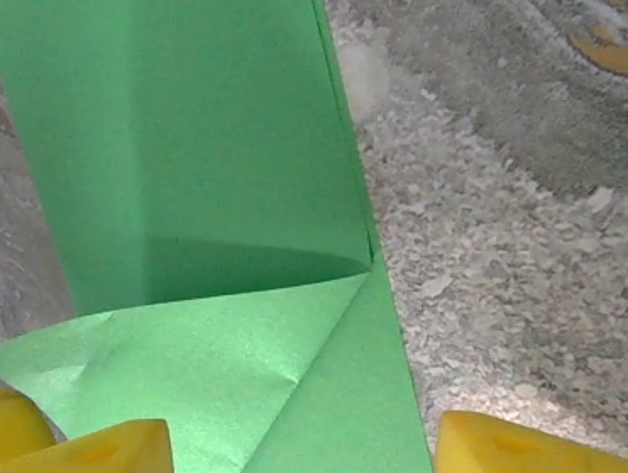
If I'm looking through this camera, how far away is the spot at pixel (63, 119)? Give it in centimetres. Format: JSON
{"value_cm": 15.4}
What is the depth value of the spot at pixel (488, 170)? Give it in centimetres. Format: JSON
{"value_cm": 9.4}
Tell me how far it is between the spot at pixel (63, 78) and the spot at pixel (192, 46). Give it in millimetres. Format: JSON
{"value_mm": 45}
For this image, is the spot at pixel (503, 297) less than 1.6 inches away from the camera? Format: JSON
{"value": false}
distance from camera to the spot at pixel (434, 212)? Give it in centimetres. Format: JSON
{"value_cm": 10.2}
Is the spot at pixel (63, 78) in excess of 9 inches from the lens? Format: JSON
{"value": false}
